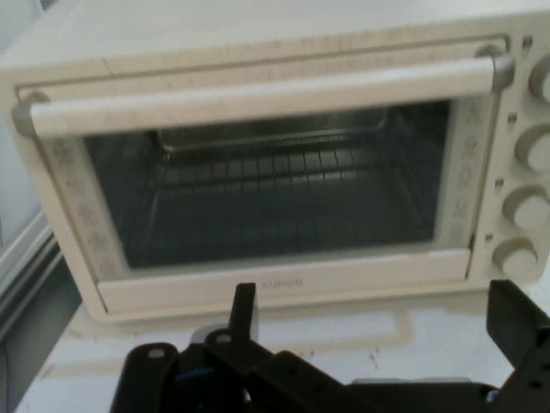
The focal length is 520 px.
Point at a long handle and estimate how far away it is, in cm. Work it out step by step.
Position in the image: (259, 90)
Edge pixels: (17, 124), (494, 75)
Apparent size = √((494 − 17)² + (124 − 75)²) = 480 px
Real size ≈ 35.6 cm
Depth = focal length × real size / apparent size = 520 × 35.6 / 480 = 38.6 cm
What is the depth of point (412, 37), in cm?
39.1
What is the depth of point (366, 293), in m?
0.528
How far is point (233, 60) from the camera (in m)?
0.403
